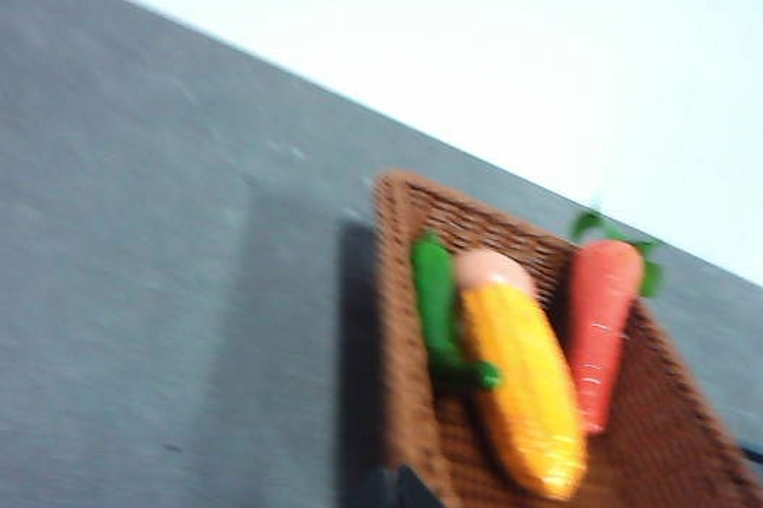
Suppose I rotate this shot 90° clockwise to make it portrait. Will the green vegetable seen at (432, 261) sit lower or higher in the frame than the carrot seen at (611, 271)? Answer in JSON. -> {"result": "higher"}
Claim one: the green vegetable seen at (432, 261) sits left of the carrot seen at (611, 271). Claim two: the green vegetable seen at (432, 261) sits right of the carrot seen at (611, 271). Which claim is false, the first claim or the second claim? Answer in JSON. -> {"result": "the second claim"}
